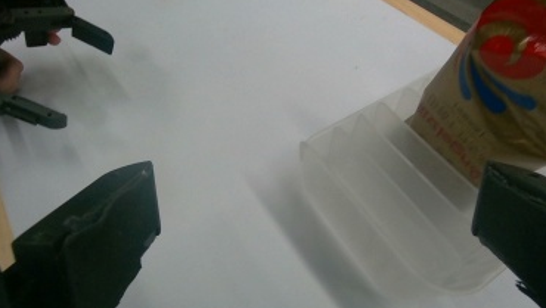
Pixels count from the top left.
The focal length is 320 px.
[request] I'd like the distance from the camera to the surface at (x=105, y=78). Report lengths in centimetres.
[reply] 37.5 centimetres.
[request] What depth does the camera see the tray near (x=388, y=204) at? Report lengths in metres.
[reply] Roughly 0.279 metres.
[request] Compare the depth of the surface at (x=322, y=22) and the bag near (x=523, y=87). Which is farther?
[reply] My answer is the surface at (x=322, y=22).
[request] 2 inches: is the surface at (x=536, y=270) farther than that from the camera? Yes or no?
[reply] Yes
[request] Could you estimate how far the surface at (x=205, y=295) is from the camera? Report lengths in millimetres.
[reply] Close to 246 millimetres.
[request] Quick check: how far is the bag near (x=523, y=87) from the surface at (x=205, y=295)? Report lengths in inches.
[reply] Around 9.6 inches.
